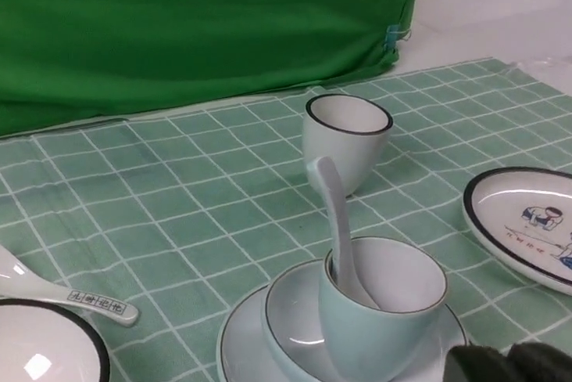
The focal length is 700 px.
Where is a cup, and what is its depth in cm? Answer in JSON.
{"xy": [374, 336], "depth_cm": 40.5}
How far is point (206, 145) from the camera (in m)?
0.70
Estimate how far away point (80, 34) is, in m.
0.67
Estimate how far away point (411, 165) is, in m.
0.72
